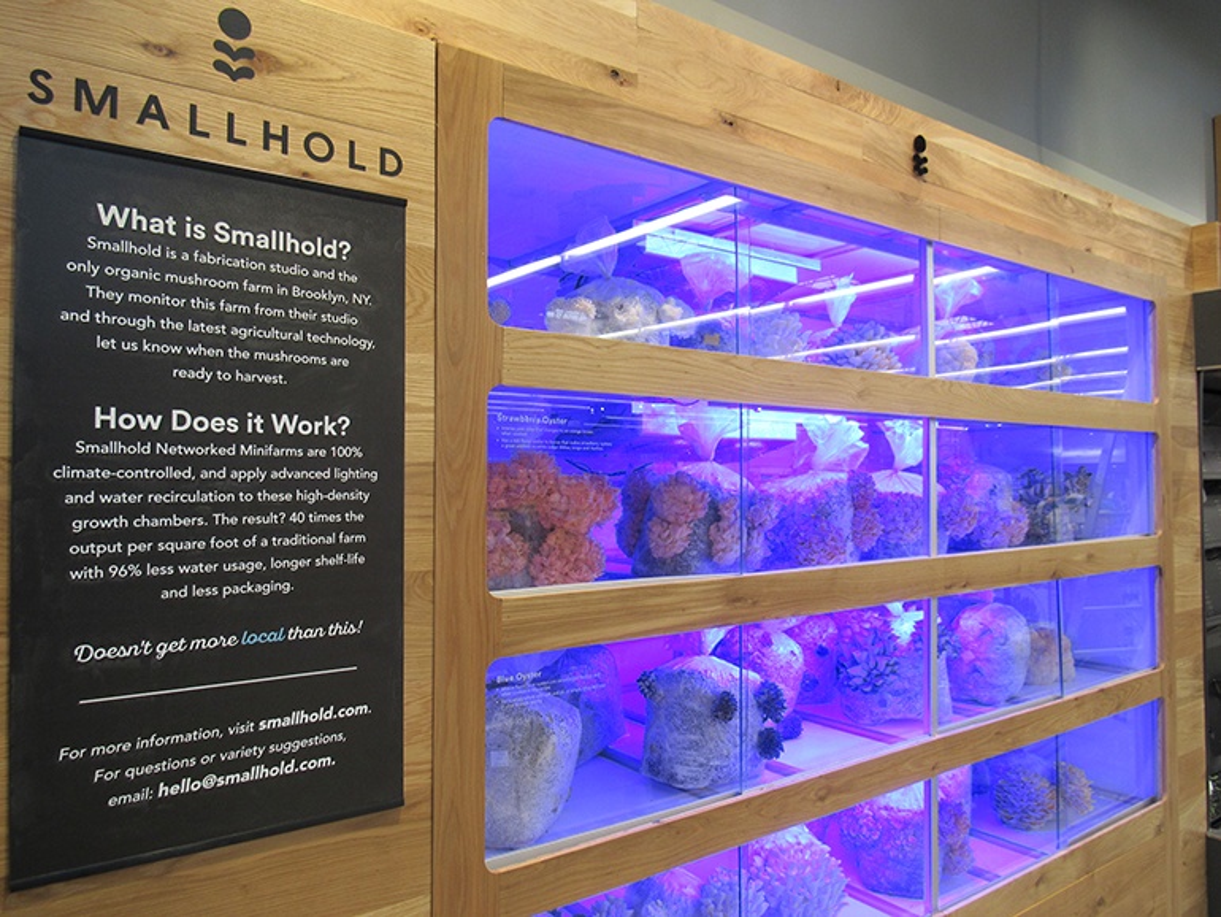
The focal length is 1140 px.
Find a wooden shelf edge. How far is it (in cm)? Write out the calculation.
Position in the image: (788, 592)
Edge pixels: (498, 625), (1159, 549)
Apparent size = sqrt((1159 - 498)**2 + (625 - 549)**2) = 665 px
True size ~ 145.5 cm
Distance = focal length * true size / apparent size = 1140 * 145.5 / 665 = 249.4 cm
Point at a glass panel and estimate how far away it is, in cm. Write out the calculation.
Position in the image: (616, 736)
Edge pixels: (486, 775), (758, 692)
Apparent size = sqrt((758 - 486)**2 + (775 - 692)**2) = 284 px
True size ~ 61.5 cm
Distance = focal length * true size / apparent size = 1140 * 61.5 / 284 = 246.9 cm
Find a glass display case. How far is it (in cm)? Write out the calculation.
Position in the image: (785, 697)
Edge pixels: (486, 773), (1152, 616)
Apparent size = sqrt((1152 - 486)**2 + (773 - 616)**2) = 684 px
True size ~ 159.1 cm
Distance = focal length * true size / apparent size = 1140 * 159.1 / 684 = 265.2 cm
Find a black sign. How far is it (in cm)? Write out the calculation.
Position in the image: (200, 506)
Edge pixels: (187, 849), (206, 170)
Apparent size = sqrt((206 - 187)**2 + (849 - 170)**2) = 679 px
True size ~ 109.5 cm
Distance = focal length * true size / apparent size = 1140 * 109.5 / 679 = 183.8 cm
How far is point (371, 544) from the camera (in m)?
1.976
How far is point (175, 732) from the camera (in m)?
1.808
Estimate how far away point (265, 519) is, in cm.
188.6
